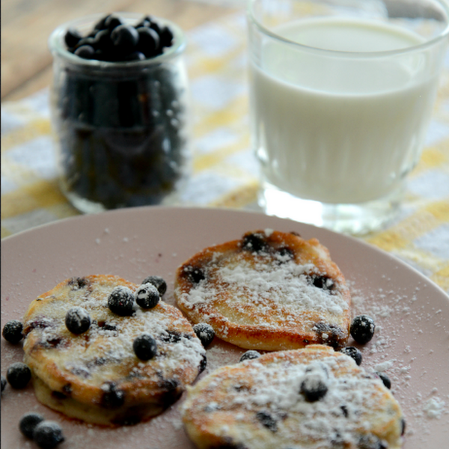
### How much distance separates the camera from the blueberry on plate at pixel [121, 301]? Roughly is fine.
Approximately 35 centimetres.

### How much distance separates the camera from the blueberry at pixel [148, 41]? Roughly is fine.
Approximately 42 centimetres.

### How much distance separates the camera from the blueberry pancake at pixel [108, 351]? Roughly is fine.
Approximately 34 centimetres.

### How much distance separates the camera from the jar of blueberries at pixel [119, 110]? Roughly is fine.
Approximately 43 centimetres.

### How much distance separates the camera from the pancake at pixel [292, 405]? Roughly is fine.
Approximately 32 centimetres.

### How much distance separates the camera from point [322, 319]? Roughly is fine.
Approximately 36 centimetres.

